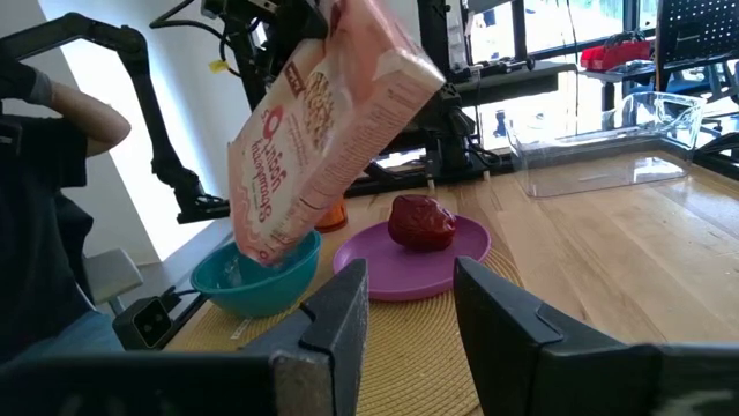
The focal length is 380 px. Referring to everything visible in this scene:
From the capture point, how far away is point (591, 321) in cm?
33.2

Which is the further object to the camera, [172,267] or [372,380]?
[172,267]

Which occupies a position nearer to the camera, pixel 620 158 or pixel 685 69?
pixel 620 158

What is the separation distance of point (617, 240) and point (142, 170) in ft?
9.91

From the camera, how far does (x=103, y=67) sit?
2.35 m

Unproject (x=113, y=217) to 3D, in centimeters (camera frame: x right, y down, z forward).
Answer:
(-187.4, 5.4, 265.1)

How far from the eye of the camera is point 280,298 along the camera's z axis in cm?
40.6

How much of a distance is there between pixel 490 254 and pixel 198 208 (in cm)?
66.8

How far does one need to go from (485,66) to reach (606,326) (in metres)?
0.92

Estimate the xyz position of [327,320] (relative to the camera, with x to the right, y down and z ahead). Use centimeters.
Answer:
(-0.9, 2.0, 6.9)

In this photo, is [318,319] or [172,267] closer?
[318,319]

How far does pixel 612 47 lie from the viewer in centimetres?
238.8

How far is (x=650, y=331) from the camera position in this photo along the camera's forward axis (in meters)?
0.31

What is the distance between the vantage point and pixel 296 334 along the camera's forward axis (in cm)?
6.4

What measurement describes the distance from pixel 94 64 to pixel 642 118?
9.361ft

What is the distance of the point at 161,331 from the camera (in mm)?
431

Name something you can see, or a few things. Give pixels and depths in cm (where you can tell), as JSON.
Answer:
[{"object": "red fruit", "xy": [422, 222], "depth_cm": 46.0}, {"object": "person", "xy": [47, 173]}, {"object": "orange cup", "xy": [333, 216]}, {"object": "purple plate", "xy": [407, 265], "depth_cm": 47.0}, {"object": "teal bowl", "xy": [256, 274]}]

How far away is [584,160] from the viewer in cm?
57.9
